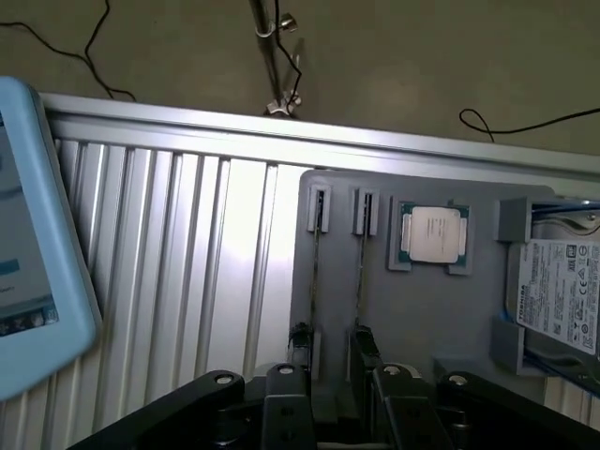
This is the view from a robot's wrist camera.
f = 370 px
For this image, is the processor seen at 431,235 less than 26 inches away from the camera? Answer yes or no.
Yes
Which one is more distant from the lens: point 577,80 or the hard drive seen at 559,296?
Point 577,80
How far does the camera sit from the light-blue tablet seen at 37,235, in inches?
10.3 inches
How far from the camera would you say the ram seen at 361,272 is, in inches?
11.5 inches
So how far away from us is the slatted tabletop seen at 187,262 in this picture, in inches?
11.9 inches
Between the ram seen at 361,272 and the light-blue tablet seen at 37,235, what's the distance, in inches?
9.5 inches
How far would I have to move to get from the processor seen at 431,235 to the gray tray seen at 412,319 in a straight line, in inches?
2.7 inches
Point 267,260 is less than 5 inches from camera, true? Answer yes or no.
No
